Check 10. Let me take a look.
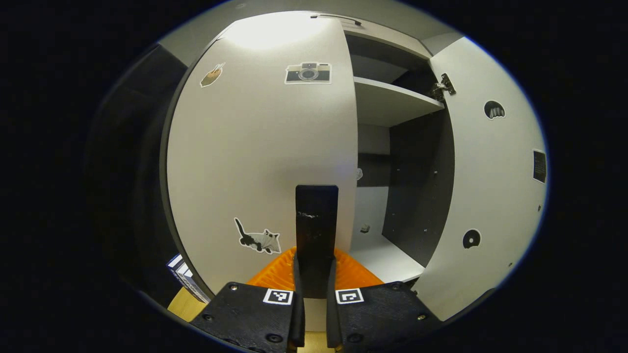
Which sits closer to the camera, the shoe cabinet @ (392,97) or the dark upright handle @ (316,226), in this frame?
dark upright handle
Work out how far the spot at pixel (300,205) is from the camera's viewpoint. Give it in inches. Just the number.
4.5
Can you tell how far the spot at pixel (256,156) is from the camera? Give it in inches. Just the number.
6.1
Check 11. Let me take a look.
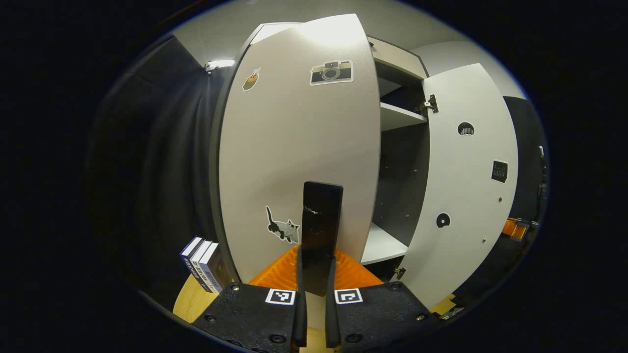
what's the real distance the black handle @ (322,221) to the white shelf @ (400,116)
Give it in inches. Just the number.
16.1
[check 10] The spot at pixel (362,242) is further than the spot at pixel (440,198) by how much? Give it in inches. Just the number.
8.3
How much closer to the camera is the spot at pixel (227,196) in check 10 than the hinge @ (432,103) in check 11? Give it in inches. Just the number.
5.5
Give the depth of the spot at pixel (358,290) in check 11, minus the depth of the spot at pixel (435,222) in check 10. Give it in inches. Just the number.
-7.9
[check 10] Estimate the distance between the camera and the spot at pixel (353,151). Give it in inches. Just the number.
6.0
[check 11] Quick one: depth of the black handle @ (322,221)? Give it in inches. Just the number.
4.3
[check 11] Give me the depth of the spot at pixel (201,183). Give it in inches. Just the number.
28.2
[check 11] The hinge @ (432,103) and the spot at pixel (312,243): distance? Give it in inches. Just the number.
18.9
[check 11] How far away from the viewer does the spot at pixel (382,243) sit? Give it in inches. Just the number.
17.6
